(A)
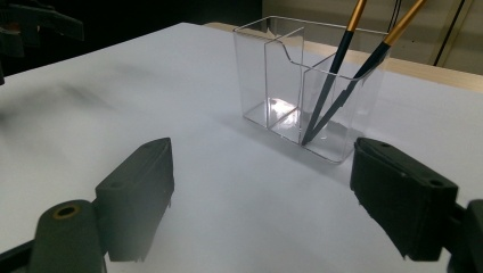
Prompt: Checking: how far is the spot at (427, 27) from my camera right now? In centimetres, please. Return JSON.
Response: {"result_cm": 116.6}

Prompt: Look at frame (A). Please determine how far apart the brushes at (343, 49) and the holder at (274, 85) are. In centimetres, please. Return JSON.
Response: {"result_cm": 6.6}

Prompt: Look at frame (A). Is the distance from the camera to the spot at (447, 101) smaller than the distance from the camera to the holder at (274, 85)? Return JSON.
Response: {"result": false}

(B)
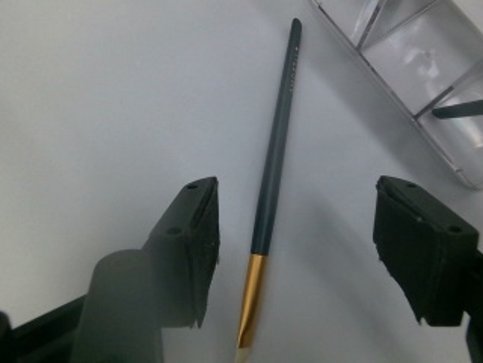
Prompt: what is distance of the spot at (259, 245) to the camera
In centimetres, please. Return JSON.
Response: {"result_cm": 13.4}

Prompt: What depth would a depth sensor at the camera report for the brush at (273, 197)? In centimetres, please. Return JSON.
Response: {"result_cm": 13.9}

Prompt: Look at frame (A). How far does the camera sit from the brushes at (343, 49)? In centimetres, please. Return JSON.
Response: {"result_cm": 21.0}

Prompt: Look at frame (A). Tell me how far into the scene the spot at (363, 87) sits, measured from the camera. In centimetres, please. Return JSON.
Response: {"result_cm": 18.2}

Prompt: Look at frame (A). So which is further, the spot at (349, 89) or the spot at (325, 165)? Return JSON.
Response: {"result": "spot at (325, 165)"}

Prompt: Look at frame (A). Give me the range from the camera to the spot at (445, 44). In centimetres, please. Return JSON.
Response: {"result_cm": 115.9}

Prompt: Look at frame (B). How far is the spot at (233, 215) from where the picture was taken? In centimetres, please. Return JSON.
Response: {"result_cm": 14.3}

